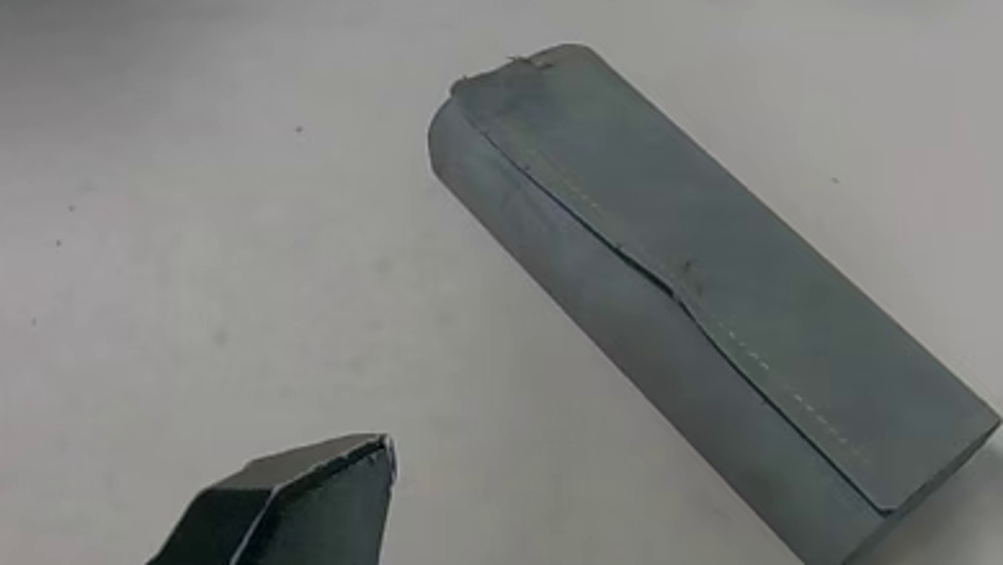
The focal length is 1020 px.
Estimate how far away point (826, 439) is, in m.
0.21
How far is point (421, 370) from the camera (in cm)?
23.4
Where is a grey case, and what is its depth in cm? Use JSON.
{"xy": [798, 388], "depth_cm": 21.7}
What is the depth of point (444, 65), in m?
0.30
